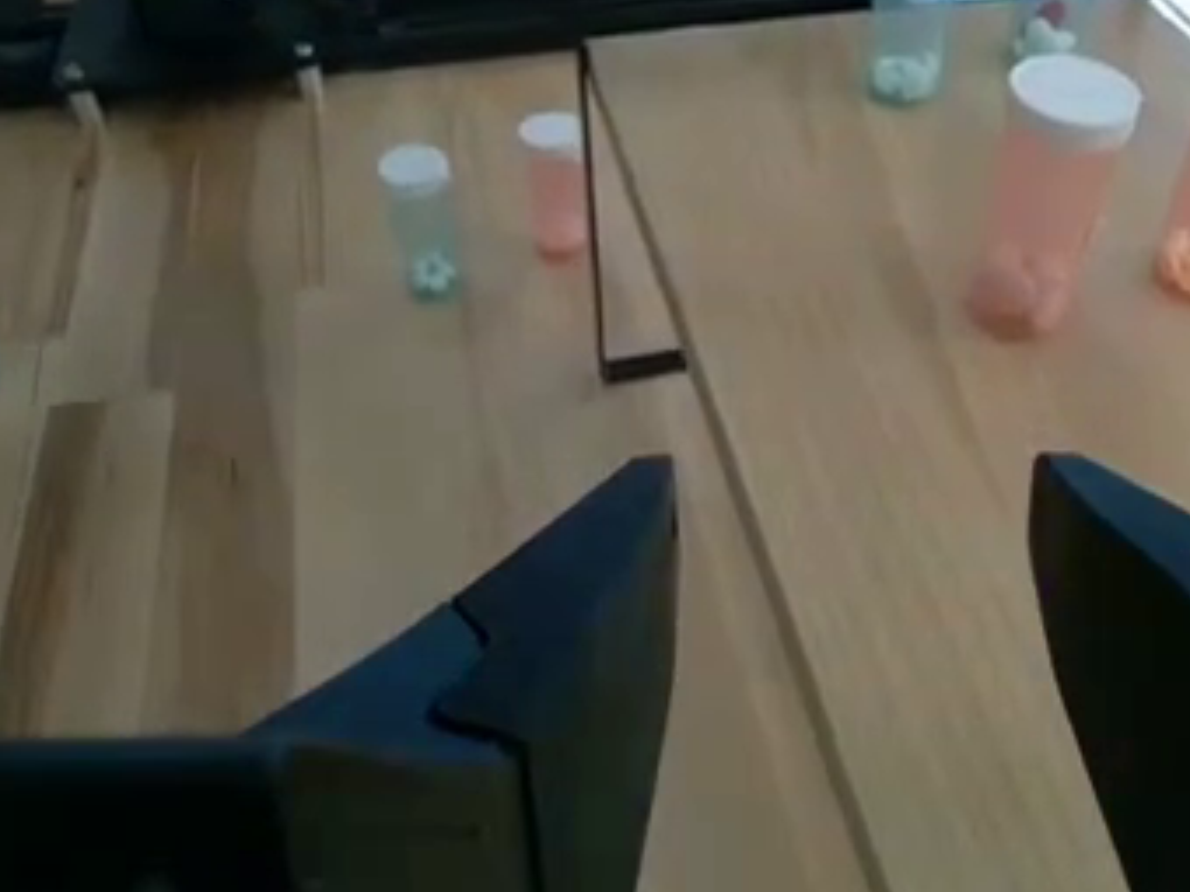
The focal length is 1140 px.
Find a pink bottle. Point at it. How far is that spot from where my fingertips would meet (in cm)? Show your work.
Where the fingertips would meet: pixel (876, 498), depth ≈ 10.9 cm
Pink bottle: pixel (1072, 99), depth ≈ 22.9 cm
Forward = object depth - fingertip depth = 22.9 - 10.9 = 12.0 cm
Right of the fingertips ≈ 5.1 cm
Down from the fingertips ≈ -6.0 cm
Straight-line distance = √(forward² + right² + down²) = √(12.0² + 5.1² + (-6.0)²) = 14.4 cm
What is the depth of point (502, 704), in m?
0.061
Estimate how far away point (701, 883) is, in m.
0.310
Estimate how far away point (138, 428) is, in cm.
41.7
